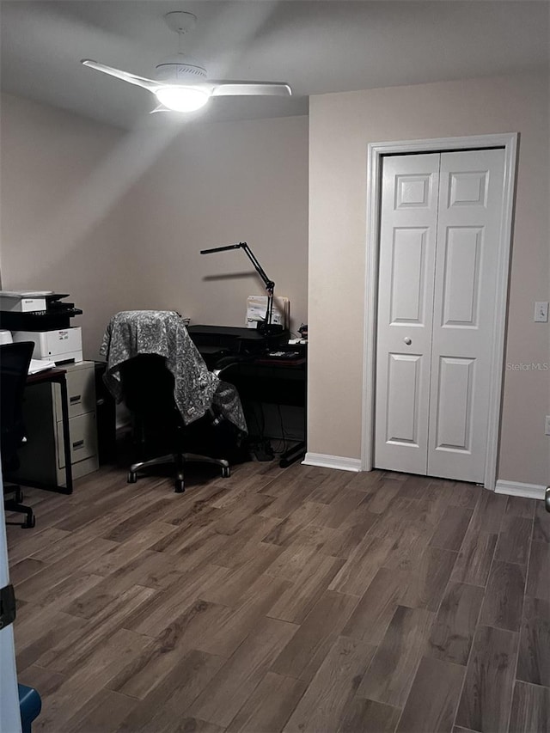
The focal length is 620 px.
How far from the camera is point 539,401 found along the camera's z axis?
3.54 meters

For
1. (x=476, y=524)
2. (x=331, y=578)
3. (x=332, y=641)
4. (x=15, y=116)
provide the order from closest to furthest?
(x=332, y=641)
(x=331, y=578)
(x=476, y=524)
(x=15, y=116)

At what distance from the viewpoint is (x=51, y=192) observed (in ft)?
13.9

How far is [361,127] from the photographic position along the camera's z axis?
147 inches

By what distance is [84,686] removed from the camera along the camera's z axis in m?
2.02

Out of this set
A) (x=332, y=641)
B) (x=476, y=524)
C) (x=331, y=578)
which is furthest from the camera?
(x=476, y=524)

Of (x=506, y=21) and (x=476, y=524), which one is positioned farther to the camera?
(x=476, y=524)

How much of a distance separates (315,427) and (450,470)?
0.90 m

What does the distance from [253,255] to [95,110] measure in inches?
58.0

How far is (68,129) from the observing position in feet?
14.2

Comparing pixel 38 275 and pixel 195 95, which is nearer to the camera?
pixel 195 95

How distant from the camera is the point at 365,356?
3.92 meters

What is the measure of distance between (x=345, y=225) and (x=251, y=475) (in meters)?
1.69

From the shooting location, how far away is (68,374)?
3764 millimetres

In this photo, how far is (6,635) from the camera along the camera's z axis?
81cm

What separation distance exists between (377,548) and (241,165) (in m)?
2.99

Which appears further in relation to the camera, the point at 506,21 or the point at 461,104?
the point at 461,104

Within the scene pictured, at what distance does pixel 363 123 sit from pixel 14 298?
2311mm

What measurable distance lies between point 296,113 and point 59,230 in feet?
6.00

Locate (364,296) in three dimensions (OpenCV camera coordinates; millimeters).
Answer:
(559, -433, 3867)

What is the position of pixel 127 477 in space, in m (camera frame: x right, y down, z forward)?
(-0.93, 0.70, 3.92)

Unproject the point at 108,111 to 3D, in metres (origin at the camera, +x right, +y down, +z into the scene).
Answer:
(-1.14, -1.75, 4.25)

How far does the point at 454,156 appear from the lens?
11.8 ft
